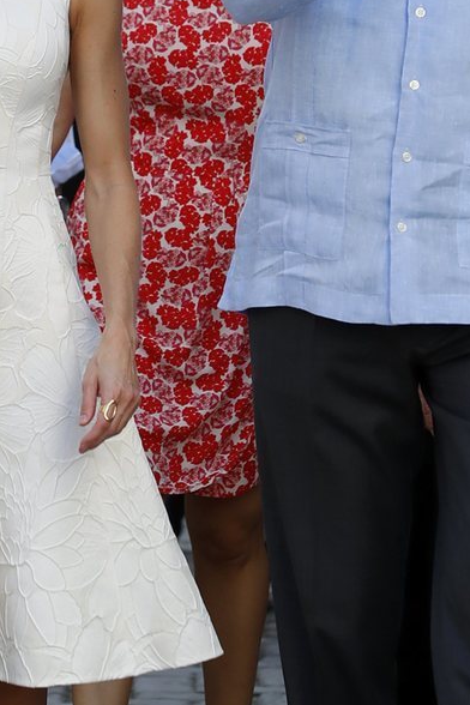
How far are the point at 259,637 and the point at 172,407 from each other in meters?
0.49

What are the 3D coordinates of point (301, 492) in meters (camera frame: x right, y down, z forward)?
(0.10, 0.22, 8.84)

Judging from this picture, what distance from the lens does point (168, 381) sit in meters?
11.3

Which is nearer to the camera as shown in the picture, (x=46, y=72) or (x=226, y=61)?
(x=46, y=72)

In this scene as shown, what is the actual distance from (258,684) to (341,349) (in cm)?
504

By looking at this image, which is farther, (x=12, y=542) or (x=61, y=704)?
(x=61, y=704)

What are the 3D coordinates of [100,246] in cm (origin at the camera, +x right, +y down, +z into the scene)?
(-22, -18, 941)

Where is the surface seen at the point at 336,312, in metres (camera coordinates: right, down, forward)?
(0.15, -0.06, 8.59)

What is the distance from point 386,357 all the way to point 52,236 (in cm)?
81

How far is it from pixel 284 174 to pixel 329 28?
264 mm

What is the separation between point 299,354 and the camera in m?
8.74

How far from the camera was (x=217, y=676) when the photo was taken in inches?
444

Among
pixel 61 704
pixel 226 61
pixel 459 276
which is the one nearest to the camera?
pixel 459 276

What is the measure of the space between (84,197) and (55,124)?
0.81 metres

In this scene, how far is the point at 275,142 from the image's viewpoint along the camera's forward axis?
8780 millimetres

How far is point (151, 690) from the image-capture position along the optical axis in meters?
13.6

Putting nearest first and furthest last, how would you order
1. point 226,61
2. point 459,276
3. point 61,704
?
point 459,276
point 226,61
point 61,704

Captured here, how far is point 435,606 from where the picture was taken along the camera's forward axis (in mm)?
8622

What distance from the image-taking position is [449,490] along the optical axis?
28.4 ft

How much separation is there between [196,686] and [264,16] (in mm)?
5297

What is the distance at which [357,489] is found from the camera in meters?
8.79

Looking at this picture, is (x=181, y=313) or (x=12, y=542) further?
(x=181, y=313)

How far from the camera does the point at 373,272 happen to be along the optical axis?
8.54 m
